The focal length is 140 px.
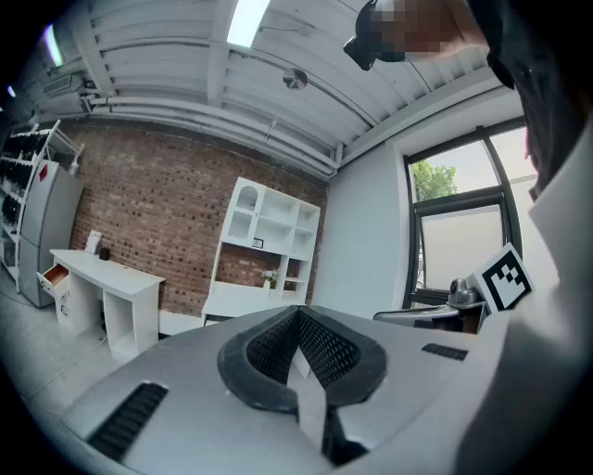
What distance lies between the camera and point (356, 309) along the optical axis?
124.0cm

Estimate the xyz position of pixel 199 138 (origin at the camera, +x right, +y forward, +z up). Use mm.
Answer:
(-1241, 1347, 1226)

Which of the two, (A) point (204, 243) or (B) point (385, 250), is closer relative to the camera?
(B) point (385, 250)

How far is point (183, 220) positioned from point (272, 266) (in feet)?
3.761

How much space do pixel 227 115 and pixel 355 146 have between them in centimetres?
157.0

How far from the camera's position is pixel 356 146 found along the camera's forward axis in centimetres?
156.8

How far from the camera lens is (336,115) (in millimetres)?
1350

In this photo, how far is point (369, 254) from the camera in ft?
4.242

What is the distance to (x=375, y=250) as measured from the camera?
1239 millimetres

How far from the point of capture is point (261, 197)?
4.448 ft

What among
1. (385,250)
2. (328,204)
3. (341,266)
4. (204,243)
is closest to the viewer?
(385,250)

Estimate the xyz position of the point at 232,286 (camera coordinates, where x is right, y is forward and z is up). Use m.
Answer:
(-0.703, 1.371, -0.544)

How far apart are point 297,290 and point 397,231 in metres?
1.240

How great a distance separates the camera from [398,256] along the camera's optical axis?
3.347 feet

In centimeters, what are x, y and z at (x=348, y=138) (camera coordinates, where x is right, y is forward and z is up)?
(70.3, 164.4, 133.5)

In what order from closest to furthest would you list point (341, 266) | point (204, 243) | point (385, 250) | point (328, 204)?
point (385, 250) → point (204, 243) → point (341, 266) → point (328, 204)

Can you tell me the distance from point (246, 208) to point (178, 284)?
1.110m

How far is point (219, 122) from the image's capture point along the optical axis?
47.65 inches

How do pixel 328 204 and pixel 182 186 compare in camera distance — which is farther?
pixel 328 204

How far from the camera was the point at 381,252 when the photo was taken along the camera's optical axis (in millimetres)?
1181

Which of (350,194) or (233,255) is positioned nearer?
(233,255)

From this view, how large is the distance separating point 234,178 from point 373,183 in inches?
64.04

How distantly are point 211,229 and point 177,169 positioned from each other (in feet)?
2.772
